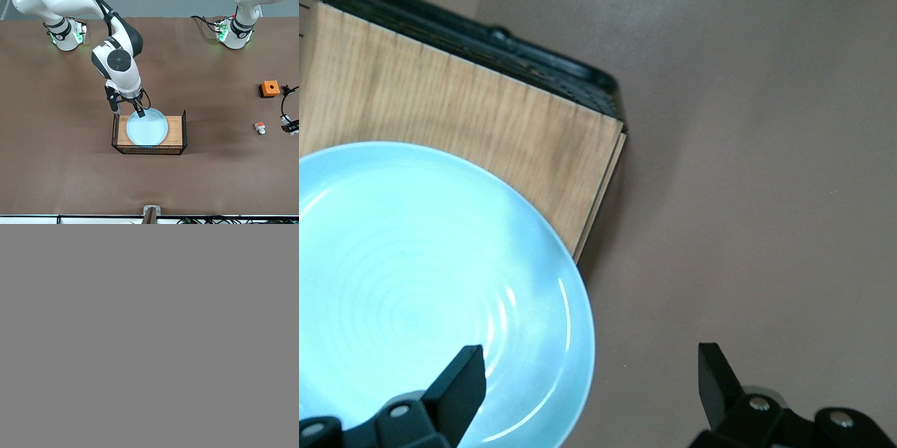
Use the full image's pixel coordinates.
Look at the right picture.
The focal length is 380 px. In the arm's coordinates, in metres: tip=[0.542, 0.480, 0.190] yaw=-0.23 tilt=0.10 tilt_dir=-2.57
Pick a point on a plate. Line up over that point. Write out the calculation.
Plate: pixel (418, 290)
Where the gripper would land: (595, 334)
Offset right in the picture ≈ -0.089 m
Offset up in the picture ≈ 0.018 m
Picture right, in the arm's axes = (cos(yaw), sin(yaw)) = (cos(-0.23), sin(-0.23)) = (0.974, -0.228)
Picture up, in the arm's axes = (-sin(yaw), cos(yaw)) = (0.228, 0.974)
Move = offset right × picture right + offset up × picture up = -0.089 × (0.974, -0.228) + 0.018 × (0.228, 0.974) = (-0.083, 0.038) m
Goal = tip + move = (0.542, 0.480) + (-0.083, 0.038) = (0.459, 0.518) m
Length of the move = √((-0.083)² + 0.038²) = 0.091 m
Lined up before the move (within 0.02 m)? 0.091 ≥ 0.02, so no
